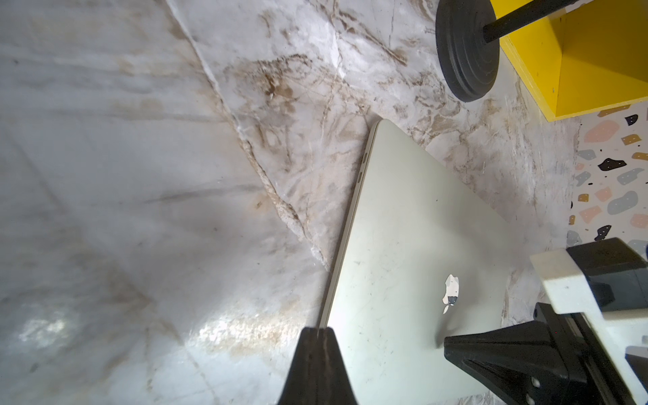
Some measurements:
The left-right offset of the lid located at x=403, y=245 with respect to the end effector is 7.3 centimetres to the right.
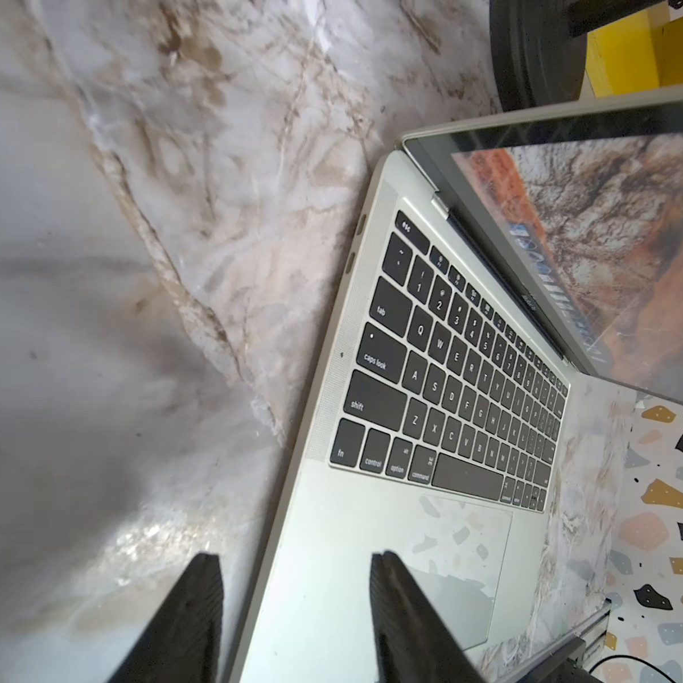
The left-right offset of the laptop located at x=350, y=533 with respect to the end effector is 2.1 centimetres to the right.
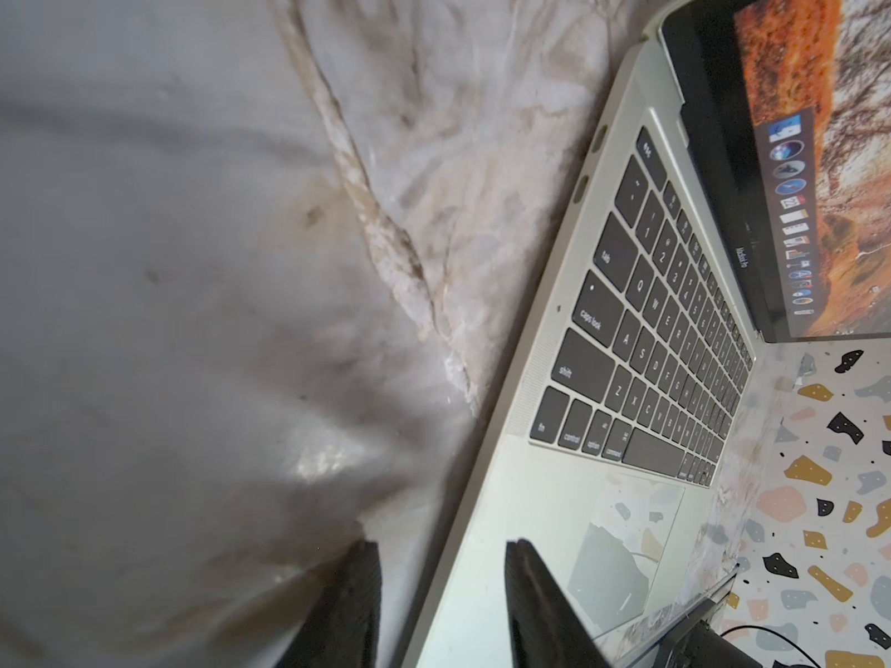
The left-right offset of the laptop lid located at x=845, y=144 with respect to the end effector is 14.3 centimetres to the right.
